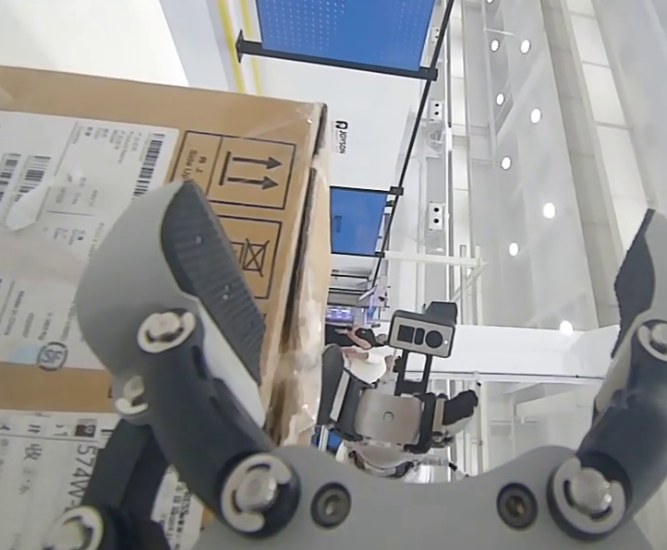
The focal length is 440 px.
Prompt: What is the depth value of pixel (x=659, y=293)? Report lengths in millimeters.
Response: 84 millimeters

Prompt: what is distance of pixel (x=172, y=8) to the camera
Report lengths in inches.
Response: 66.5 inches

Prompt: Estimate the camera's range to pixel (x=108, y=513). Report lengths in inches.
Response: 3.1 inches

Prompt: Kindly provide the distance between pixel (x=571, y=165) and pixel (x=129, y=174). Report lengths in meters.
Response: 6.570 meters

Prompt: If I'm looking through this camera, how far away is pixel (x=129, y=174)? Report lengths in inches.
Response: 7.5 inches

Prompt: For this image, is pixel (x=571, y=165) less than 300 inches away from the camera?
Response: yes

